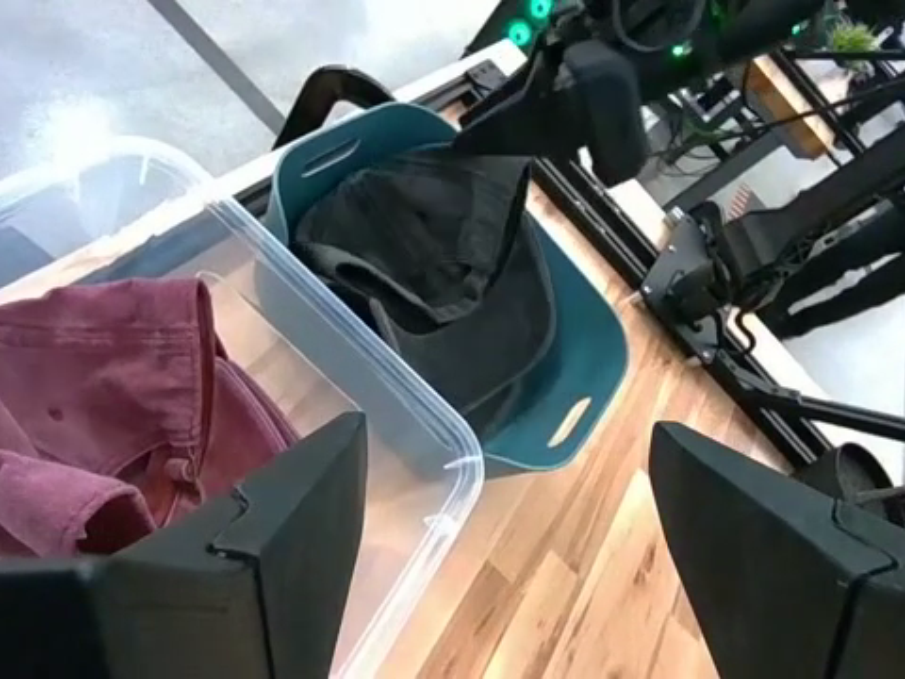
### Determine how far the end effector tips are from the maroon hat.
30.4 cm

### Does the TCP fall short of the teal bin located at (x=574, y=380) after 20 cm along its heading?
yes

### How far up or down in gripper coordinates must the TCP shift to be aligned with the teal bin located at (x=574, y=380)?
down: 15.1 cm

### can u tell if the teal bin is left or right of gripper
right

